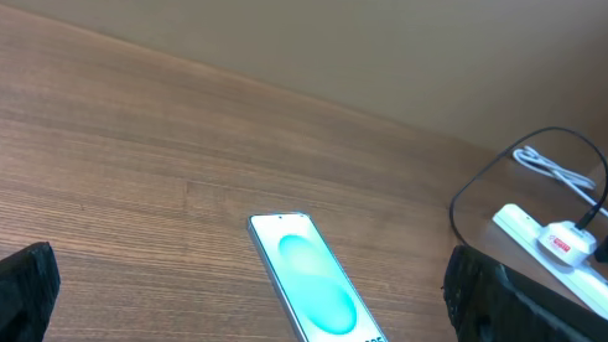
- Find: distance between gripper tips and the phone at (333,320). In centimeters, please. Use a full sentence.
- Distance from the claw tips to the phone is estimated at 24.7cm.
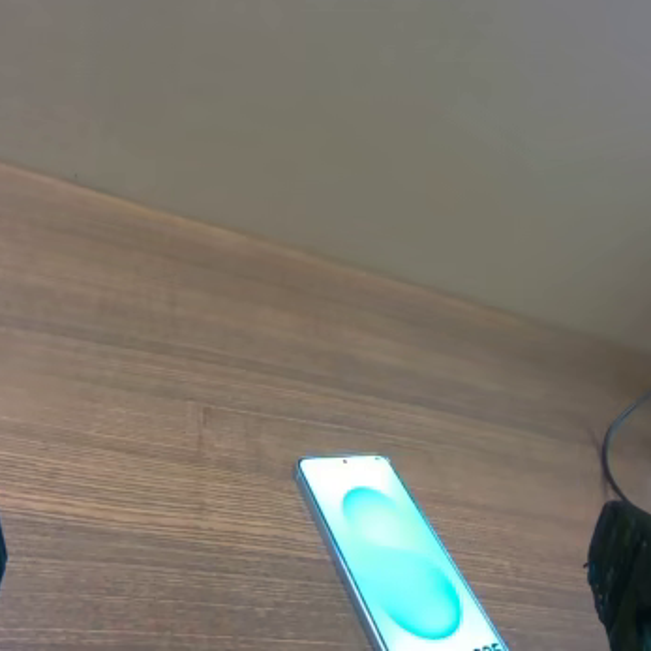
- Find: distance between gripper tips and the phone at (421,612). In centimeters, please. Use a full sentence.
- Distance from the claw tips to the phone is estimated at 24.8cm.
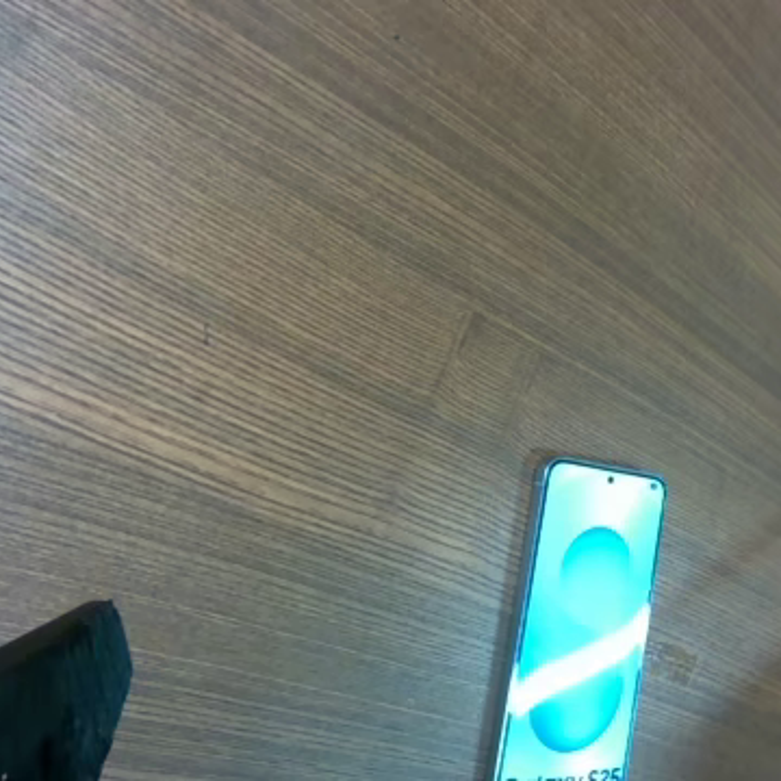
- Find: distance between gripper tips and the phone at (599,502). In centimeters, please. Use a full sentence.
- Distance from the claw tips to the phone is estimated at 21.3cm.
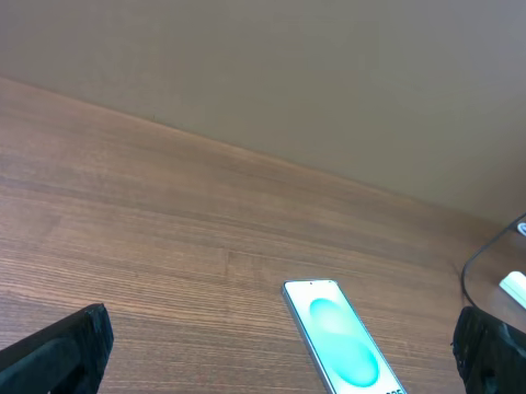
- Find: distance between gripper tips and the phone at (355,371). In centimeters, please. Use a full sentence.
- Distance from the claw tips to the phone is estimated at 24.8cm.
